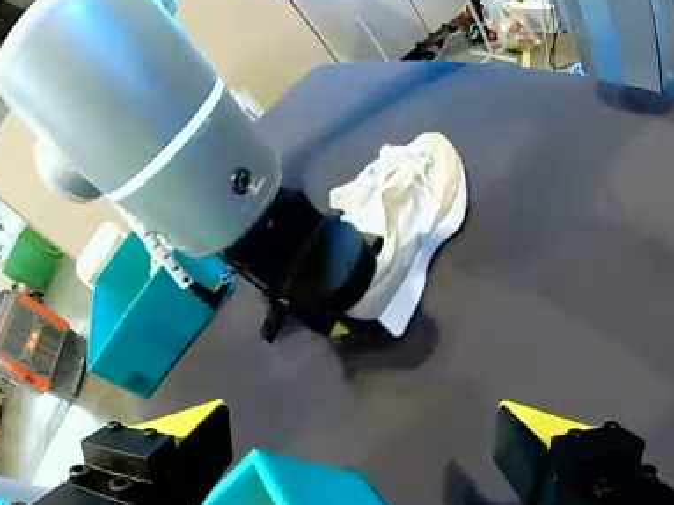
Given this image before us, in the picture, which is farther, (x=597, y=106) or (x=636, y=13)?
(x=636, y=13)

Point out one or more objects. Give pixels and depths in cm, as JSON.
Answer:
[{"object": "shoe", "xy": [405, 215], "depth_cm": 38.0}]

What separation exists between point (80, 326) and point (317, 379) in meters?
4.34

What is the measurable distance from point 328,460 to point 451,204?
324mm

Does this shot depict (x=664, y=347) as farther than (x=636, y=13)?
No

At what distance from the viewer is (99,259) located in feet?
6.88

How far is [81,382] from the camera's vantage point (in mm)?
3074

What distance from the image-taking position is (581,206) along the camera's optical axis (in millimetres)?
352

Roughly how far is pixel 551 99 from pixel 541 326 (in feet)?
1.23

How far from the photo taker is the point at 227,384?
519 mm

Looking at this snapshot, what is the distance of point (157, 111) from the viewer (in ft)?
0.52

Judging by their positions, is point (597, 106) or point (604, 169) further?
point (597, 106)

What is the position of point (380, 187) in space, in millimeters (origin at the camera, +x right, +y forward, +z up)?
(46, 393, 70)

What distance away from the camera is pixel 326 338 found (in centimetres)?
46.3

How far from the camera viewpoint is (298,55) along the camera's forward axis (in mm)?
2188

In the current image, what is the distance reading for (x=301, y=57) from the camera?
220.5 centimetres

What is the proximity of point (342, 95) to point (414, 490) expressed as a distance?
87.4 centimetres

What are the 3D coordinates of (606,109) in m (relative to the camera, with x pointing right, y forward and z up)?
(0.375, 0.397, 0.209)
